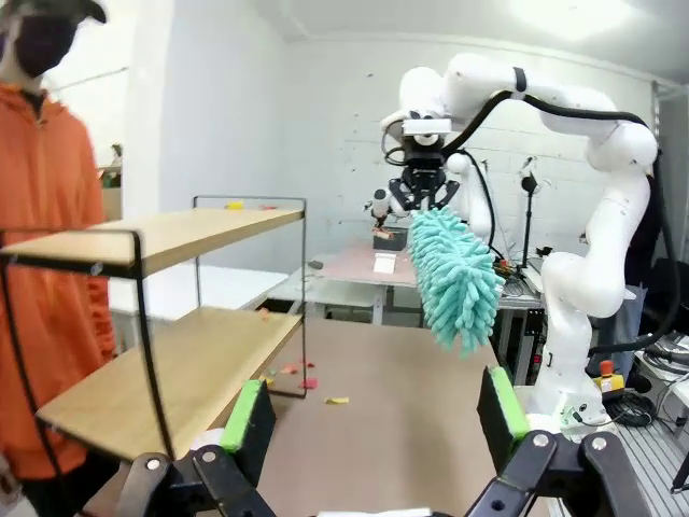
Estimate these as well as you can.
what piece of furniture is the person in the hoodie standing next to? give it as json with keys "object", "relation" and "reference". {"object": "person in the hoodie", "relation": "next to", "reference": "shelf unit"}
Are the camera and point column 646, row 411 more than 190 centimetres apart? No.
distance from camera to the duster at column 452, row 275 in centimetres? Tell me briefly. 33.2 centimetres.
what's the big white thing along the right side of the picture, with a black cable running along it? a white robot arm
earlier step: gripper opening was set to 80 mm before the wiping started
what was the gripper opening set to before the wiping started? the gripper opening was set to 80 mm.
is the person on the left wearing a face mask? yes, a dark one
